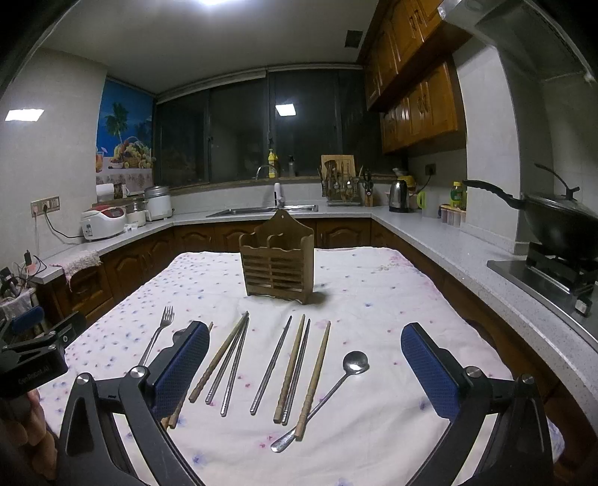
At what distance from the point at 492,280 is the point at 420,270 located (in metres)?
0.33

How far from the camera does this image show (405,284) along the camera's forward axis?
1.721ft

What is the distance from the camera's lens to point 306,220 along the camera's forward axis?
4.892 ft

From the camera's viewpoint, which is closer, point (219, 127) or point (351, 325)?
point (351, 325)

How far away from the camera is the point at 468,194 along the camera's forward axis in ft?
2.66

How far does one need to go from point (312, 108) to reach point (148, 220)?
1.79 m

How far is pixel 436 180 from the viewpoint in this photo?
1462mm

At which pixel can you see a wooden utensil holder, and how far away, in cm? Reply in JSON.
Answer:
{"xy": [279, 262], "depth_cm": 46.8}

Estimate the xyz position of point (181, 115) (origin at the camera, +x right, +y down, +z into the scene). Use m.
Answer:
(-1.345, -1.540, 1.916)

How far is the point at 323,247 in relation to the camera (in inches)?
60.49

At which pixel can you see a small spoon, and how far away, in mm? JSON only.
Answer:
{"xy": [355, 365], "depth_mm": 283}

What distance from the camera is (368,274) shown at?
0.60 metres

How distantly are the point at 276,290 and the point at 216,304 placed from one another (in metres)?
0.14

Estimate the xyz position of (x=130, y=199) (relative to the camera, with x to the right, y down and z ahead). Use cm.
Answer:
(-142.5, -46.6, 146.0)

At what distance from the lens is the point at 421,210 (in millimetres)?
1626

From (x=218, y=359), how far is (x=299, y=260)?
0.24 m

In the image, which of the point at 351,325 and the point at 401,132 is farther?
the point at 401,132

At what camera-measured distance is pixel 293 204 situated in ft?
6.53

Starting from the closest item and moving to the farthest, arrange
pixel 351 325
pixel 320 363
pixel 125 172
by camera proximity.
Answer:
1. pixel 320 363
2. pixel 351 325
3. pixel 125 172

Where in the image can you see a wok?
(561, 221)
